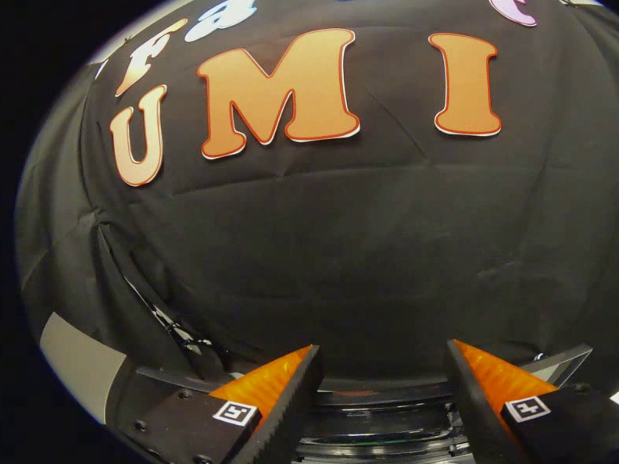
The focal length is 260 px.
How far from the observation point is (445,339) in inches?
27.15

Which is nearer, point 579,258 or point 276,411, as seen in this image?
point 276,411

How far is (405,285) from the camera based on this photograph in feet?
2.053

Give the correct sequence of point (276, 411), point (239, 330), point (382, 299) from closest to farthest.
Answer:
point (276, 411) → point (382, 299) → point (239, 330)

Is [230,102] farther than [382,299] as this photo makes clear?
No

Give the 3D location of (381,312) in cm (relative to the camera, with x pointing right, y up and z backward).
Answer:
(19.9, -27.0, -68.7)

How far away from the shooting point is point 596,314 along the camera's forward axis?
390 mm

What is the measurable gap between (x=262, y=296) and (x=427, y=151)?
0.637m

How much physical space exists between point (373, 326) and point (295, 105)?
72.0 centimetres

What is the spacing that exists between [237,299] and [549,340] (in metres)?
1.177

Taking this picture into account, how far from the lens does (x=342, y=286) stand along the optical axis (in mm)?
672

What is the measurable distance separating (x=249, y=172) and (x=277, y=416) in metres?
0.576

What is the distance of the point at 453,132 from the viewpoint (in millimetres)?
435

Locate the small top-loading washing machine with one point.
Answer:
[377,433]

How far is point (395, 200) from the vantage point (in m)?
0.535

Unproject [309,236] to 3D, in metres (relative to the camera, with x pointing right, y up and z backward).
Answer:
(0.000, -0.012, -0.624)

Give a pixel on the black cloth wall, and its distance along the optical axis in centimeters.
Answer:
[377, 255], 60.5 centimeters

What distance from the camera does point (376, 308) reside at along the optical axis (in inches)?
26.83

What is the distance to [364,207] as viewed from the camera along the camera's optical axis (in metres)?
0.559
